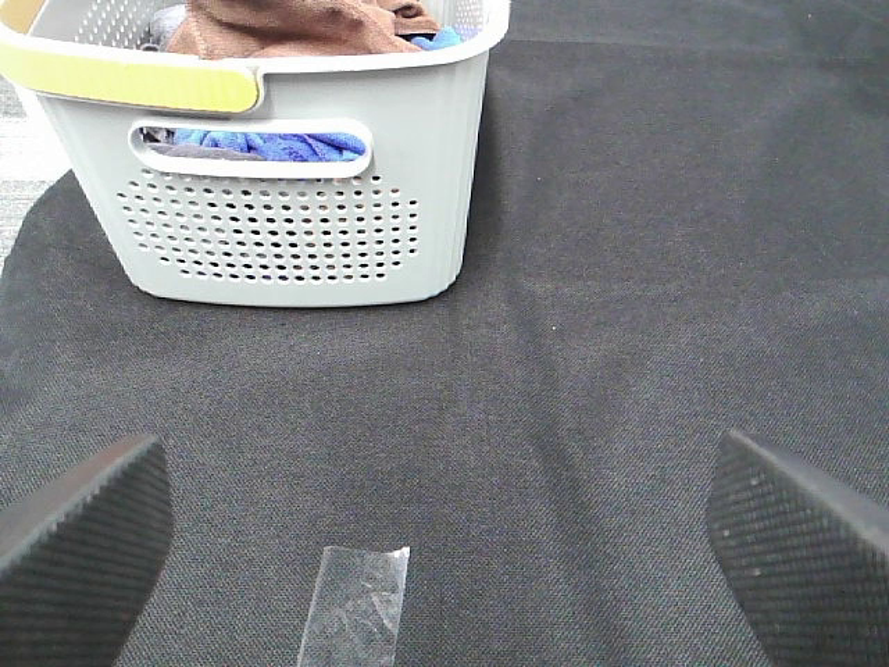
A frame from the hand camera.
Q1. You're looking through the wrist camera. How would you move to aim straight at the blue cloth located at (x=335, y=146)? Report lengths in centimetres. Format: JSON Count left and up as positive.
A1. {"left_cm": 5.9, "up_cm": 1.4}

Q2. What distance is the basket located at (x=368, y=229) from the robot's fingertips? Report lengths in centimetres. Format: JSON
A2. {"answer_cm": 30.2}

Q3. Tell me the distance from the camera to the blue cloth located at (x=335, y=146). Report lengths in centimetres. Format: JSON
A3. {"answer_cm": 41.1}

